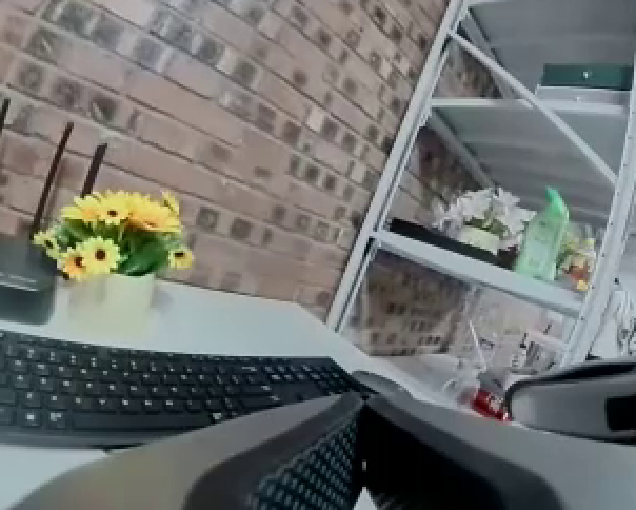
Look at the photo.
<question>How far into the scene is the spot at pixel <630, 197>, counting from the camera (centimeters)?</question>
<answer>About 40.5 cm</answer>
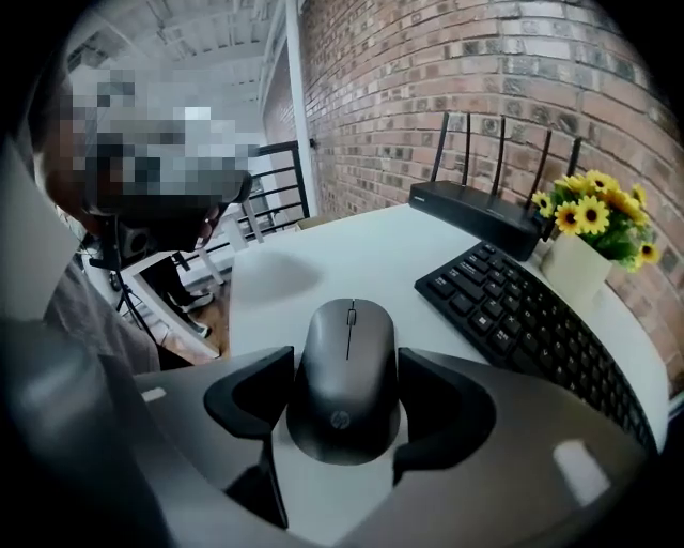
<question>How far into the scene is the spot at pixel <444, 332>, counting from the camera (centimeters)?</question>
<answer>About 11.5 cm</answer>
